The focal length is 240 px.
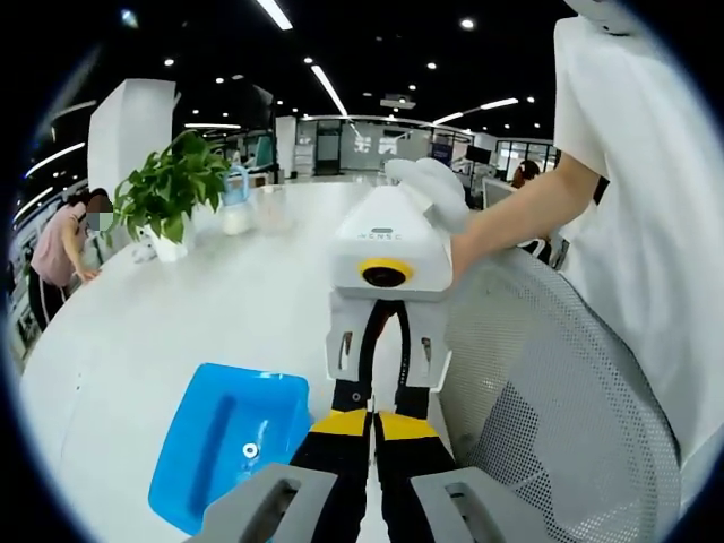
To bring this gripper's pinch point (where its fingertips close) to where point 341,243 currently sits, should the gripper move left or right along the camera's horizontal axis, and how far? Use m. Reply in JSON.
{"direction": "left", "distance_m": 0.020}

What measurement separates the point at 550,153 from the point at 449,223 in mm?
6007

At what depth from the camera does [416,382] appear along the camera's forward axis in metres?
0.15

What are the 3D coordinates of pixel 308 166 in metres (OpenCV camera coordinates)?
(-1.561, -2.973, 4.816)

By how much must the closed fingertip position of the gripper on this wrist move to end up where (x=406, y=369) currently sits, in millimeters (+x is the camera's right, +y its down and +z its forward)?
(17, -10, 35)

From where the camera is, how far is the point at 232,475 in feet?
0.47

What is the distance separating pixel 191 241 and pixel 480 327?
2.382ft

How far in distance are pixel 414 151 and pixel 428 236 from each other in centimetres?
580.6

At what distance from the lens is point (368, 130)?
4.54 metres

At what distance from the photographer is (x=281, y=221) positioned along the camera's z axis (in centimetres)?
63.2

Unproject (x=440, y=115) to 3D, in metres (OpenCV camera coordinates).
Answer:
(1.553, -4.262, 4.355)

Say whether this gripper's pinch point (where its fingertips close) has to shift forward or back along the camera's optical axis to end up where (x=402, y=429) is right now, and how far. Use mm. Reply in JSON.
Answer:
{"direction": "back", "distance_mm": 26}

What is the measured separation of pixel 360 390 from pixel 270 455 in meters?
0.13

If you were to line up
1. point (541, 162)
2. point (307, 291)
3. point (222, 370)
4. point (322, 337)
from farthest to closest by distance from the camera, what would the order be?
1. point (541, 162)
2. point (307, 291)
3. point (322, 337)
4. point (222, 370)

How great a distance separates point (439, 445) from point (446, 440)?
6.55 inches

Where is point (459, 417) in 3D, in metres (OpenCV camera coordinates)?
(0.095, 0.139, 0.232)

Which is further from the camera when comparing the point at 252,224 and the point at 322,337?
the point at 252,224

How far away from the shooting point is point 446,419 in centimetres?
24.2

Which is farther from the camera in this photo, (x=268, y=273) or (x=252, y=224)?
(x=252, y=224)

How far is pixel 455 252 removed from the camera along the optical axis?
0.21 metres

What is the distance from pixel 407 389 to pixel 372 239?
3.87 inches

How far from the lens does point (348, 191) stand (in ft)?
3.99

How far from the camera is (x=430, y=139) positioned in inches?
183.60

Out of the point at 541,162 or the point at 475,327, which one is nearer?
the point at 475,327

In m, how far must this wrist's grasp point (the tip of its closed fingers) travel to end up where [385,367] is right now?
0.17

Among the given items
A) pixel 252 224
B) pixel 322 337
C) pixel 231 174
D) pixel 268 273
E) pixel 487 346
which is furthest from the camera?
pixel 252 224

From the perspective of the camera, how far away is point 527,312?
0.22 metres
